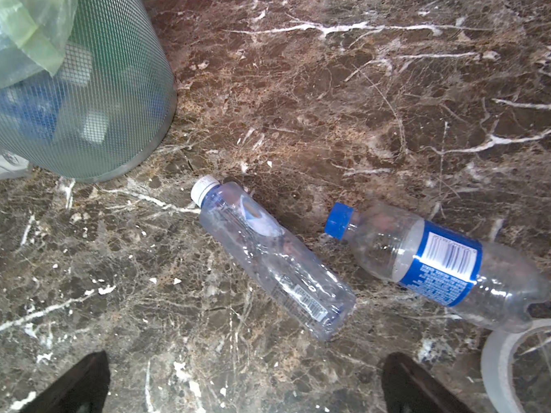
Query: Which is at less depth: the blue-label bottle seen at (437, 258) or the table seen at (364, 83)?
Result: The blue-label bottle
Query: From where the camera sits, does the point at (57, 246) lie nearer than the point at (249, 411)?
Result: No
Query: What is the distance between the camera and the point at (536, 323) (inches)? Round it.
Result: 9 in
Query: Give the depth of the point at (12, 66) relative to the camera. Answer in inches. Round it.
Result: 7 in
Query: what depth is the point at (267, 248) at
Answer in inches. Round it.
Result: 10 in
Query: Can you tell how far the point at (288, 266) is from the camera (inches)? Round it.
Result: 9 in
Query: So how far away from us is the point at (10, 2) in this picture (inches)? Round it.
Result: 6 in
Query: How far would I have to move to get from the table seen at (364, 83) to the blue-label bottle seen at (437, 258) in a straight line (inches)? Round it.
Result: 8 in
